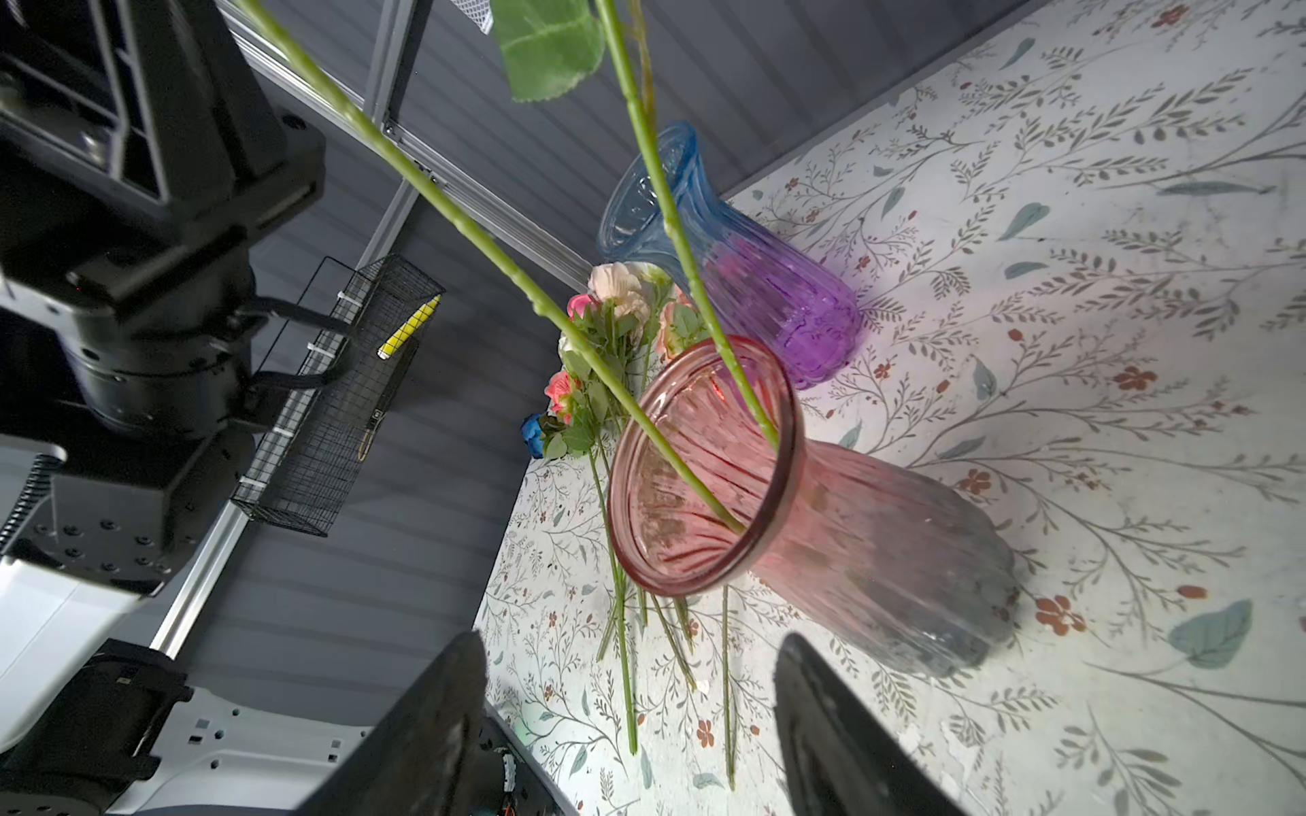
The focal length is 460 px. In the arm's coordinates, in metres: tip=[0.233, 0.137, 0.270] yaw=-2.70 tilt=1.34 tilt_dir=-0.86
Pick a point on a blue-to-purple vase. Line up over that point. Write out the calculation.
Blue-to-purple vase: at (749, 283)
Going straight down, the gripper lands at: (1033, 764)
Error right in the image ≈ -0.006 m
Error up in the image ≈ 0.261 m
Image right, in the arm's axes = (cos(yaw), sin(yaw)) = (cos(-2.70), sin(-2.70)) = (-0.904, -0.427)
Image up, in the arm's axes = (-sin(yaw), cos(yaw)) = (0.427, -0.904)
Move = error right × image right + error up × image up = -0.006 × (-0.904, -0.427) + 0.261 × (0.427, -0.904) = (0.117, -0.233) m
Target = tip + move = (0.233, 0.137) + (0.117, -0.233) = (0.350, -0.096) m
Distance to move = √(0.117² + (-0.233)²) = 0.261 m
Lined up already (within 0.02 m)? 0.261 ≥ 0.02, so no
